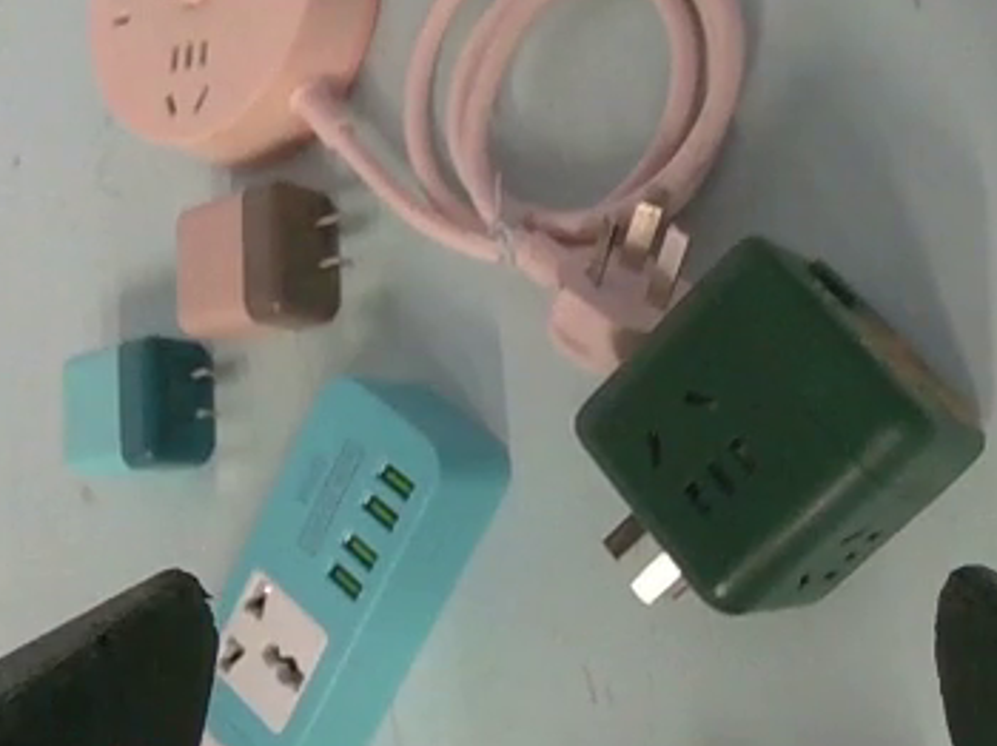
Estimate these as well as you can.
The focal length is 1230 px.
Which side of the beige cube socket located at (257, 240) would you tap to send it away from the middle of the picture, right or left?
right
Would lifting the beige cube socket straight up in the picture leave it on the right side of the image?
no
